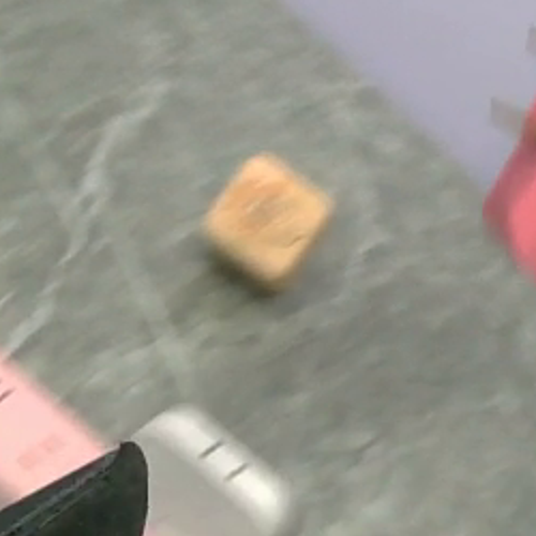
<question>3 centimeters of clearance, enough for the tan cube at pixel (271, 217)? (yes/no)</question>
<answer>no</answer>
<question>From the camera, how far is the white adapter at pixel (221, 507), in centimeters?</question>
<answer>Somewhere near 30.7 centimeters.</answer>
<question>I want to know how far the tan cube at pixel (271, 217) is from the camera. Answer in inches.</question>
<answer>Estimated at 18.4 inches.</answer>
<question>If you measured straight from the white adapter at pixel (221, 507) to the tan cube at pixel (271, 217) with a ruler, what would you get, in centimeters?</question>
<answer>Just about 21.1 centimeters.</answer>
